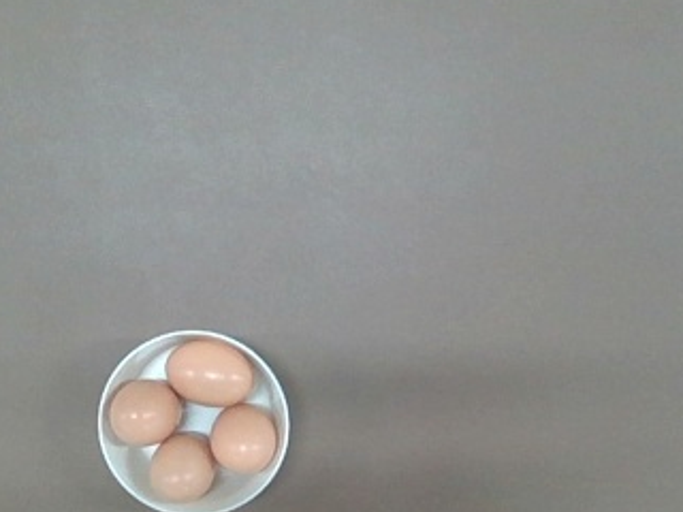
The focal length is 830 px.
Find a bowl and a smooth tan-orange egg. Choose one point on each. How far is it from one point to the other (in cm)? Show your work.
Bowl: at (233, 489), depth ≈ 53.5 cm
Smooth tan-orange egg: at (144, 412), depth ≈ 51.0 cm
Offset in the image plane ≈ 7.4 cm
Depth offset = 53.5 − 51.0 = 2.5 cm
Total distance = √(offset in the image plane² + depth offset²) = √(7.4² + 2.5²) = 7.8 cm
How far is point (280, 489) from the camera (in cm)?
57.1
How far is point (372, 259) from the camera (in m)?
0.552
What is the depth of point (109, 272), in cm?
55.0
